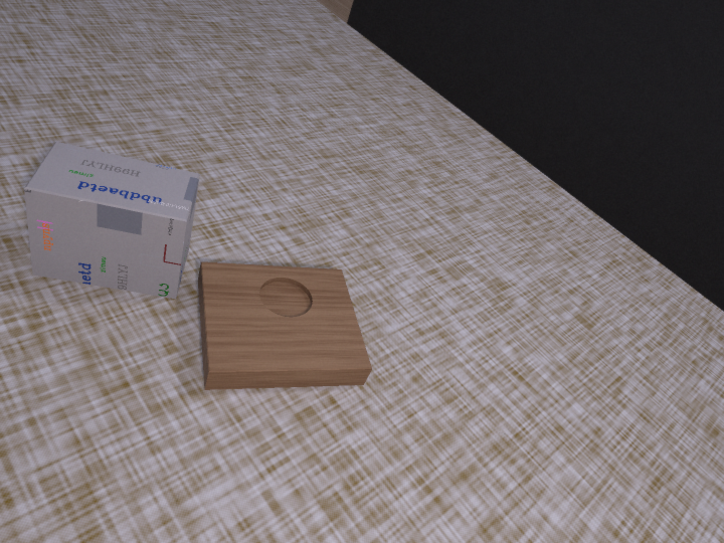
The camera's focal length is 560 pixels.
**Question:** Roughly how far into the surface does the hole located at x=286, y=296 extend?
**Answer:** Around 4 mm

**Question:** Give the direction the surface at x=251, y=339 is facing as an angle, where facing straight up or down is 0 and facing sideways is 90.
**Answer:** Around 0°

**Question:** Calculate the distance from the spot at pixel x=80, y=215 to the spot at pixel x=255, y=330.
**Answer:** Around 101 mm

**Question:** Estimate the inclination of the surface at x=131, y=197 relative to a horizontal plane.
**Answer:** Around 0°

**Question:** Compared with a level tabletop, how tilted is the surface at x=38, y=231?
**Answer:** Around 90°

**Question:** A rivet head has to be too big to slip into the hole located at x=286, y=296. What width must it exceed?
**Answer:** Around 31 mm

